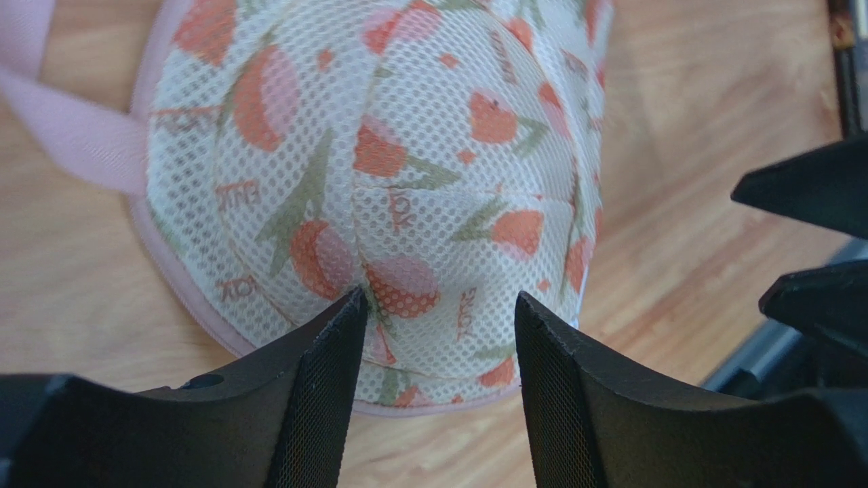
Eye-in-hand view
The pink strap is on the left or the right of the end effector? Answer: left
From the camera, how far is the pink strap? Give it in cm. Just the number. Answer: 12.3
